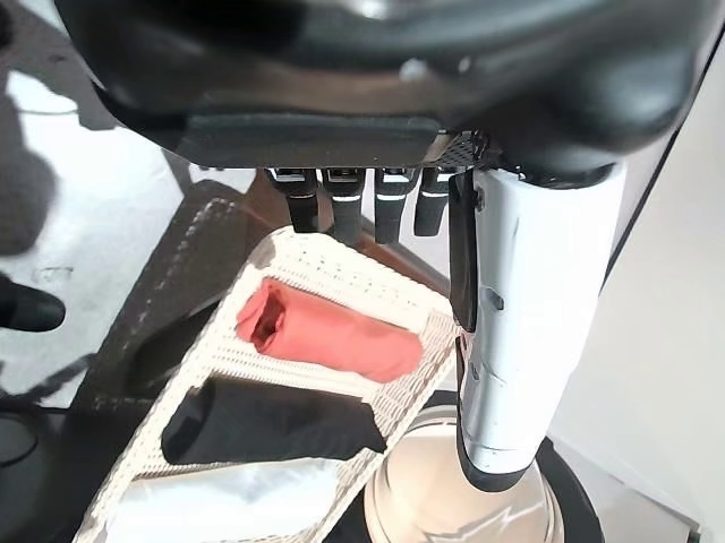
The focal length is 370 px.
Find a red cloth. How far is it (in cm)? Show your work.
Position in the image: (329, 335)
Endpoints: (319, 363), (340, 305)
Size in the image = sqrt((340 - 319)**2 + (363 - 305)**2) = 62 px
Actual size ~ 6.3 cm
Distance from the camera = focal length * actual size / size in the image = 370 * 6.3 / 62 = 37.6 cm
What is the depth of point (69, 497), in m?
0.45
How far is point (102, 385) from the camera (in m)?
0.60
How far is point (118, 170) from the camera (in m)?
0.53
